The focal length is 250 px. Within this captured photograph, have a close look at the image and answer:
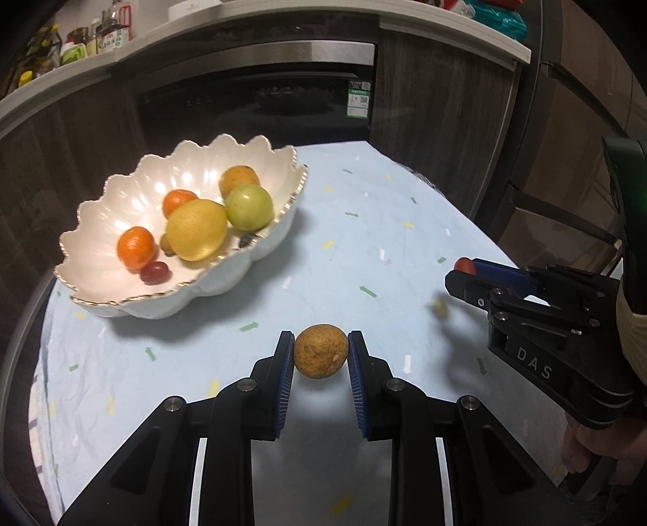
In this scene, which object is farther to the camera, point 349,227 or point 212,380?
point 349,227

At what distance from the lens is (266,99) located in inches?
16.72

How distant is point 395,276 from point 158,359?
0.215 m

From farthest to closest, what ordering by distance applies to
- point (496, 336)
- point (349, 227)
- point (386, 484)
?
point (349, 227)
point (386, 484)
point (496, 336)

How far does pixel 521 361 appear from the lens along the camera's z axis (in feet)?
0.234

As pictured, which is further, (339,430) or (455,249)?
(455,249)

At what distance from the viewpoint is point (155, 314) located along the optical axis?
14.0 centimetres

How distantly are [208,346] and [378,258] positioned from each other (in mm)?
170

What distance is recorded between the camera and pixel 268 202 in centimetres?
23.2

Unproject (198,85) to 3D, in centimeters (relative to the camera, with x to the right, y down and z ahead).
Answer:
(-27.3, -42.6, 38.6)

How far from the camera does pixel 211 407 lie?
2.70 inches

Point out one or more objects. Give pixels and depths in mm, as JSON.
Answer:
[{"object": "rough brown round fruit", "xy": [321, 350], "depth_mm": 103}, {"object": "white scalloped bowl", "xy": [121, 209], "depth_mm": 237}]

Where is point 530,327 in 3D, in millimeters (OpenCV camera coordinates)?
(92, 23, 78)

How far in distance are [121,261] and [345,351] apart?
0.231m

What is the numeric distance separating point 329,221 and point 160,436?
25.2cm

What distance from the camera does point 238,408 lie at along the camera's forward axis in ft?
0.209

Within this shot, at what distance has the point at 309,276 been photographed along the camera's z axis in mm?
219

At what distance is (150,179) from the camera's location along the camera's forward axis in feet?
0.874
